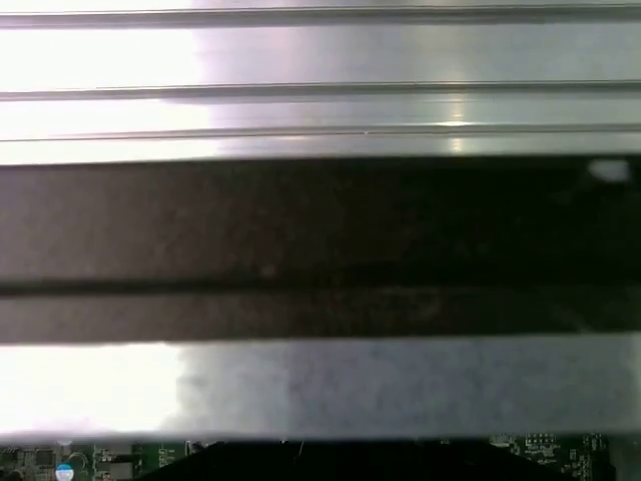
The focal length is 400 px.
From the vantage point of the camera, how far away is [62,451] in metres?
0.172

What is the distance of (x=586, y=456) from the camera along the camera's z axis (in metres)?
0.173

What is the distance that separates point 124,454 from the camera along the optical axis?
170 mm
